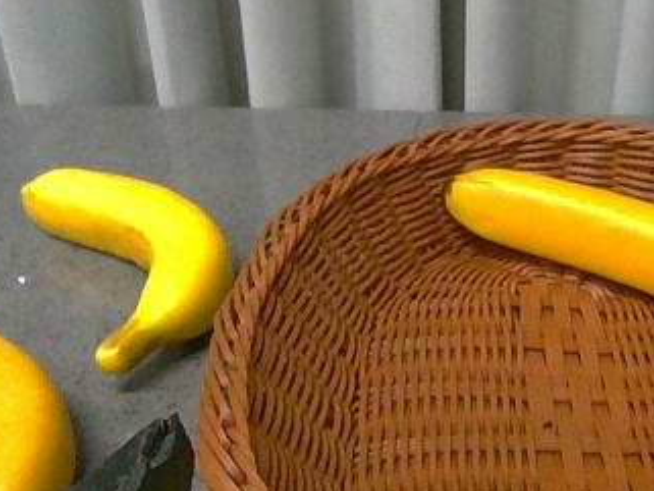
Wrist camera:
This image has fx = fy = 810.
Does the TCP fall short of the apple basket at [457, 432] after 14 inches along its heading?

No.

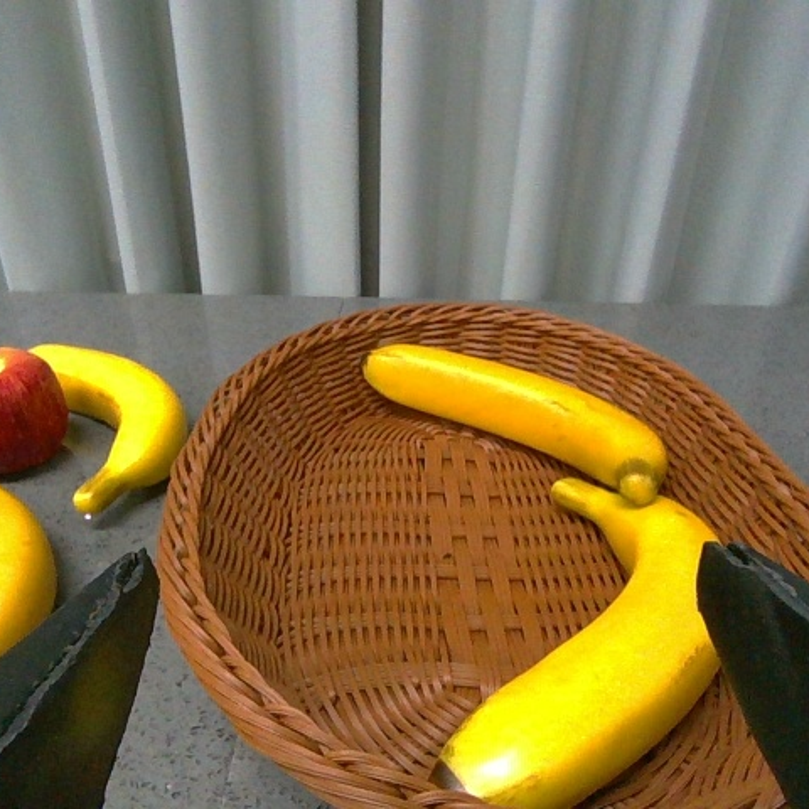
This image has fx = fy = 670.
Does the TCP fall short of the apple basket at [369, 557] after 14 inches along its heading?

No.

